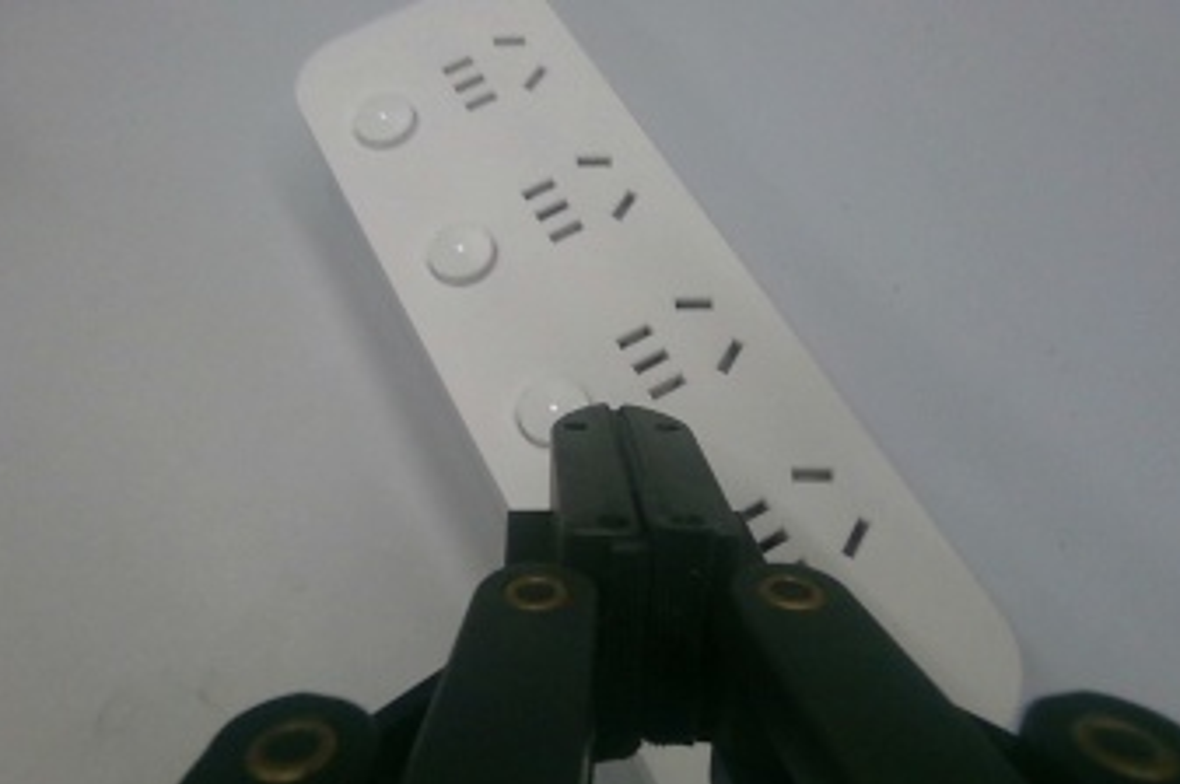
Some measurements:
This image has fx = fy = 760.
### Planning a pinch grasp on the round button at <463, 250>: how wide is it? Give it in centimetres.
1.4 cm

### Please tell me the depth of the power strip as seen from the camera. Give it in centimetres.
15.6 cm

